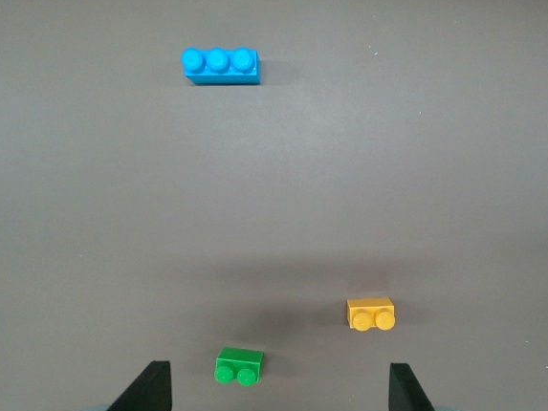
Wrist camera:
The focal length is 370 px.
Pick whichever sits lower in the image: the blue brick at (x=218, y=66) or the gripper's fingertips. The gripper's fingertips.
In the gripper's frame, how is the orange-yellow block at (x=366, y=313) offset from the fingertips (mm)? Right: 94mm, down: 81mm, forward: 341mm.
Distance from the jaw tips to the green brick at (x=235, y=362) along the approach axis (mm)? Approx. 351mm.
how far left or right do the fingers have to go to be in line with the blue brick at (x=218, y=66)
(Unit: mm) Left: 100mm.
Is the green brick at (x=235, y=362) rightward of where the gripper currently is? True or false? False.
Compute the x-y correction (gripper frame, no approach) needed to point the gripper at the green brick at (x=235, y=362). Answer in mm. Left: 89mm, down: 158mm.
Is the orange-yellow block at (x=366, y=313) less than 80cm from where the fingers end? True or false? True.
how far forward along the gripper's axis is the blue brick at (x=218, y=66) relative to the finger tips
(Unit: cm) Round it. Approx. 32cm.
